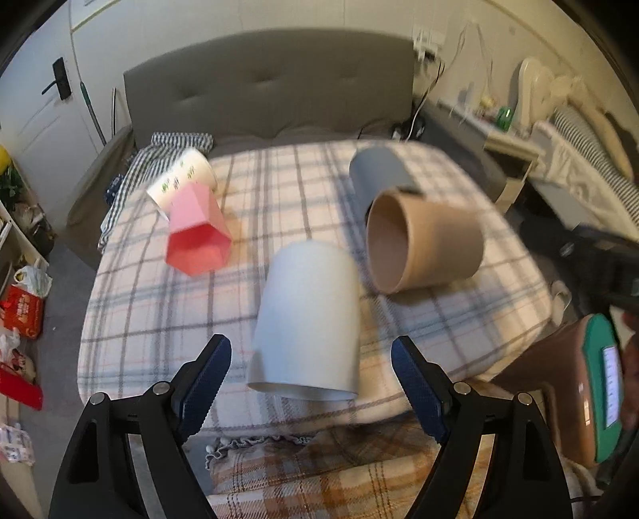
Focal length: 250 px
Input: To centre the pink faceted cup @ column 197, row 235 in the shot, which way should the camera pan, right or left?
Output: Left
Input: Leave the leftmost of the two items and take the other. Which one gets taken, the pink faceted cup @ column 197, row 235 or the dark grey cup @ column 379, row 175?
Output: The dark grey cup
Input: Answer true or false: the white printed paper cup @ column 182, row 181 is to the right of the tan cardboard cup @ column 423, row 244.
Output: False
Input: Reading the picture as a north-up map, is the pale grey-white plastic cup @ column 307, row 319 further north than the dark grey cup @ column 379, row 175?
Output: No
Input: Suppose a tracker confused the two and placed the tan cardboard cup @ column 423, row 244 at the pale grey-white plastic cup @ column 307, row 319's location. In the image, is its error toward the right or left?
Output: Left
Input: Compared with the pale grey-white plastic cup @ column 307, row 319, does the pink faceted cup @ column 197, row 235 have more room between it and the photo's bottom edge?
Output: Yes
